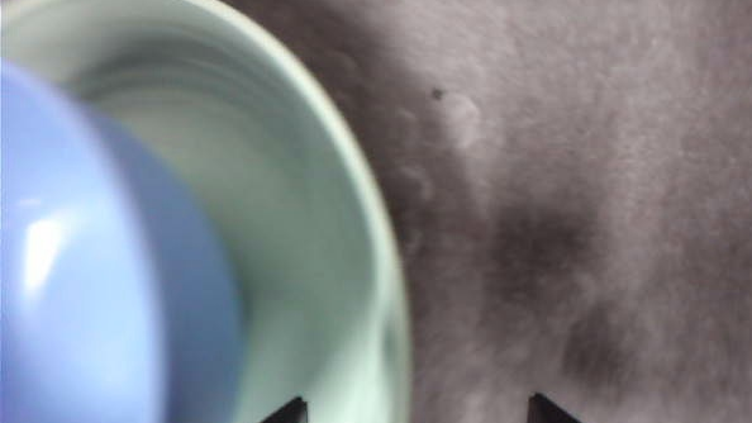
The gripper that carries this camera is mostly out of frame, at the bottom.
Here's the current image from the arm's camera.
How far forward, along the gripper's axis, is the blue bowl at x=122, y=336 from the tips of the jaws? -> 5.0 cm
If the gripper moves 6 cm in the direction it points, is it still short of the green plate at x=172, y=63, or not? Answer yes or no. -> yes
Before grasping the green plate, what lateral and vertical alignment move is needed? -> left by 7.5 cm, up by 7.0 cm
